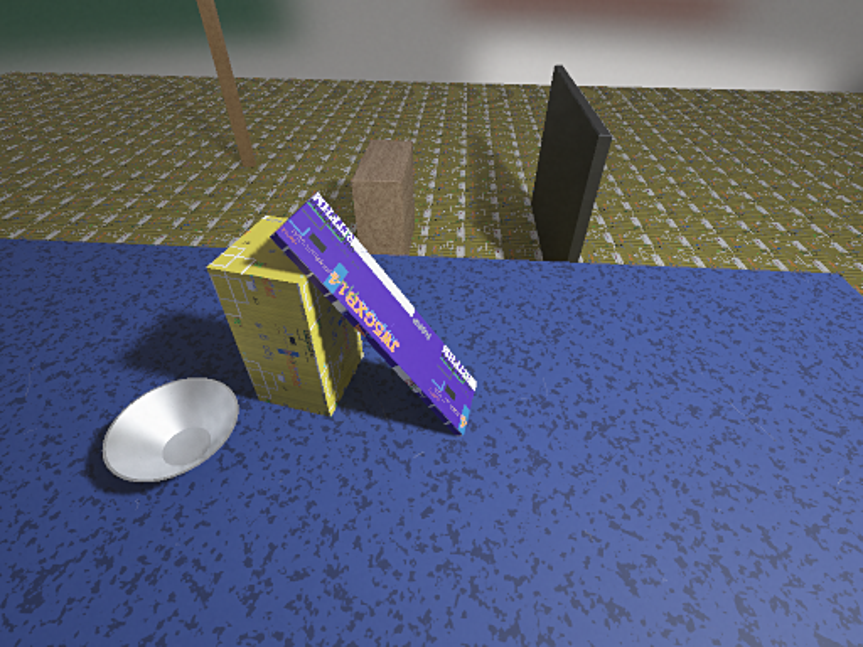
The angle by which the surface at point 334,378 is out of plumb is 0°.
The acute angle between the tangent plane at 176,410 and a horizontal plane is 47°.
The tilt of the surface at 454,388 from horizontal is 53°.
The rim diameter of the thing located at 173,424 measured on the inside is 85 millimeters.
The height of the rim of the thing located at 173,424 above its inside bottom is 27 millimeters.
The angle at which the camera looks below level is 42°.
